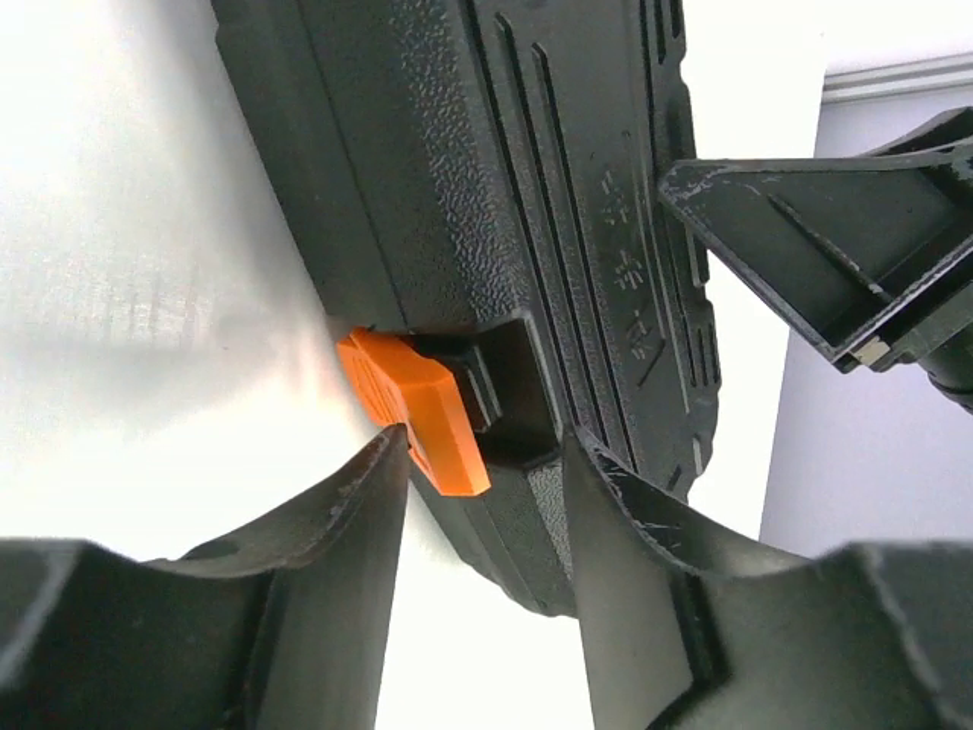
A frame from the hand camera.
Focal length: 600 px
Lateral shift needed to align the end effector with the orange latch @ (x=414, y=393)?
0.7 inches to the left.
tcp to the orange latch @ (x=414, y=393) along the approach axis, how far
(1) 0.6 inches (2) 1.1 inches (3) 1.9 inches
1
